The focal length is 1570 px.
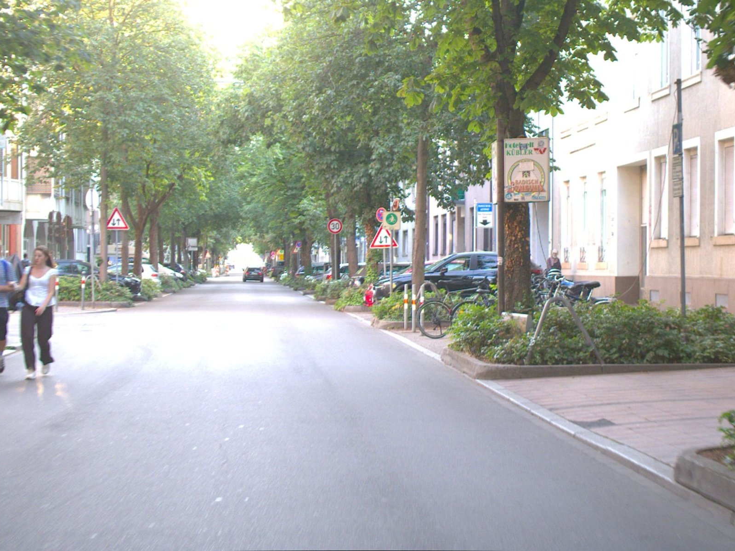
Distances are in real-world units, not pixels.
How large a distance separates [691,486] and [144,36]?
1595 inches

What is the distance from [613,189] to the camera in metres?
43.1

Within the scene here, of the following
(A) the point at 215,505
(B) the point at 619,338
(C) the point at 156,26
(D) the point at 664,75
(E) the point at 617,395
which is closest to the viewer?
(A) the point at 215,505

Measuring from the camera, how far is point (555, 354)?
20.1m

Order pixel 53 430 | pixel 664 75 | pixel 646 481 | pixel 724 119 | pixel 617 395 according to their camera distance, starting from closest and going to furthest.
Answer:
pixel 646 481 < pixel 53 430 < pixel 617 395 < pixel 724 119 < pixel 664 75

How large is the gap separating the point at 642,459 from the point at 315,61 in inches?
904

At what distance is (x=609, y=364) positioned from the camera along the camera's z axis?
2002 cm

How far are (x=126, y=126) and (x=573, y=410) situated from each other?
33944 millimetres

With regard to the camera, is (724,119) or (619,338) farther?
(724,119)

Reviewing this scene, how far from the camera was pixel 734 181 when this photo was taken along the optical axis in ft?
105

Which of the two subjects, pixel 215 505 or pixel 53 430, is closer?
pixel 215 505

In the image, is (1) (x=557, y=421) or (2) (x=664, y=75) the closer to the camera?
(1) (x=557, y=421)

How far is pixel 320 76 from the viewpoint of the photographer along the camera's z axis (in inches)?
1273

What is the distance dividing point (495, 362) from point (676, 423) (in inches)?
282

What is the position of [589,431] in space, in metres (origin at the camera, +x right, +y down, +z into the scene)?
(2.02, 1.41, 14.35)

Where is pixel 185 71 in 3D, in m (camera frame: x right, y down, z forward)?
(-5.76, -6.41, 49.73)

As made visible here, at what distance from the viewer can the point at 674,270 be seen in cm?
3651

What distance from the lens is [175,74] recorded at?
50665 mm

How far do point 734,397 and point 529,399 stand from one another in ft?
7.34

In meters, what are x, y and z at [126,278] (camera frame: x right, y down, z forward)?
(-7.85, 0.08, 51.16)

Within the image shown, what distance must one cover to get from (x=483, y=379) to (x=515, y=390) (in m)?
1.74

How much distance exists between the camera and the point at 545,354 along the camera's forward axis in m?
20.0

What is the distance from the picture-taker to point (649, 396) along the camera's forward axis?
1694cm
